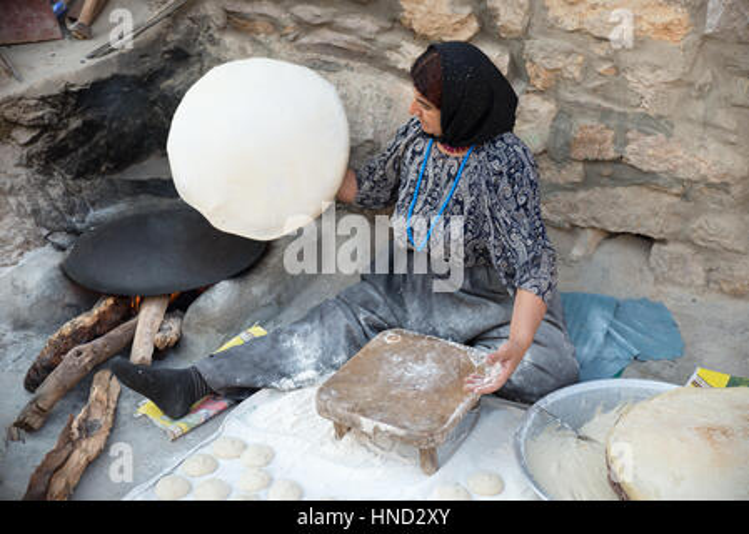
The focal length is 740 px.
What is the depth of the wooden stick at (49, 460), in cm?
196.1
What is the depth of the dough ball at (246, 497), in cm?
191.3
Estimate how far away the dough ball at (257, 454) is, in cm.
203.5
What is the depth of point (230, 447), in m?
2.065
